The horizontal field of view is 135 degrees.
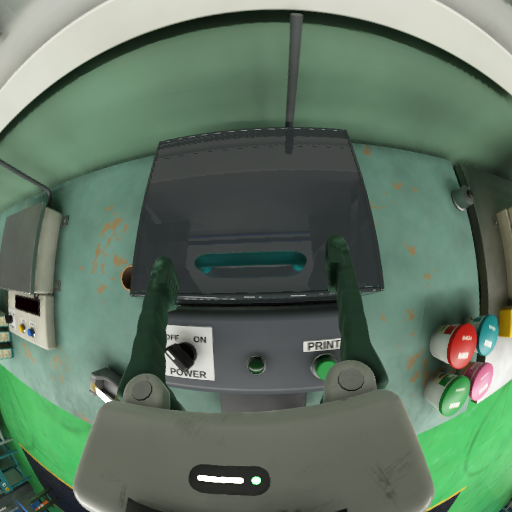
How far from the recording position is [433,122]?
0.302 metres

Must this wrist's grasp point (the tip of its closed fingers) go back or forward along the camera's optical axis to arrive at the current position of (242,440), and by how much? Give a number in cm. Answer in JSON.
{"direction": "back", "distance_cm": 13.6}

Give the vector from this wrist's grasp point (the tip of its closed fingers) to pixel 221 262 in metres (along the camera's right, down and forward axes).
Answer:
(-0.019, 0.000, -0.020)

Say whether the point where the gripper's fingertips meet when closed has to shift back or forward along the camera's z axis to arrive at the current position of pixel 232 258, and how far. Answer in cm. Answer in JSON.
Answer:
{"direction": "back", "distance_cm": 2.1}

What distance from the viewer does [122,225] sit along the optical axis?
419 mm

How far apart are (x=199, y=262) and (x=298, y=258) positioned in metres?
0.073

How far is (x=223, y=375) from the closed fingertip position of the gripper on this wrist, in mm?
127

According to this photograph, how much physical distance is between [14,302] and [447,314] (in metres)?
1.188

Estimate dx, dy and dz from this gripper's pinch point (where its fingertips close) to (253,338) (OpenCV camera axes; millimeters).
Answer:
(3, 79, 33)

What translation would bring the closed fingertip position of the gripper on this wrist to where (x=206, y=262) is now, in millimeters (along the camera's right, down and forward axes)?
(-30, 0, -20)

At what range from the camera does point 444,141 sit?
348 mm

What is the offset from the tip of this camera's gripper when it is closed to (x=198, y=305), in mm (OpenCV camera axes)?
(-68, 59, 94)

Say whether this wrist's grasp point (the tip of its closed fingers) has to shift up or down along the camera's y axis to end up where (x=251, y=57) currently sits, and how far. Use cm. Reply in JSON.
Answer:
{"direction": "up", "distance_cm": 30.3}

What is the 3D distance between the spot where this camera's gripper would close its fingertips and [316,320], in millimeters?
96

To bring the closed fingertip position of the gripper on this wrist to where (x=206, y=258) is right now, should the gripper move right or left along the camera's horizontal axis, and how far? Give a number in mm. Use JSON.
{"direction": "left", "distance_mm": 30}

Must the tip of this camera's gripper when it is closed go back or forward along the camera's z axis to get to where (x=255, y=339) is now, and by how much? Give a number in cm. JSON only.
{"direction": "forward", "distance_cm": 3.2}

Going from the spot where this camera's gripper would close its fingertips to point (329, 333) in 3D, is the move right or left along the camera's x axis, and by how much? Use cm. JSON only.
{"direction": "right", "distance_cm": 8.1}

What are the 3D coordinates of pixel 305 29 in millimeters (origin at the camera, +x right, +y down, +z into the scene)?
(68, -310, 177)

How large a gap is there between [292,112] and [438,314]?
484 mm

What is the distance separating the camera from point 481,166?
1.260ft
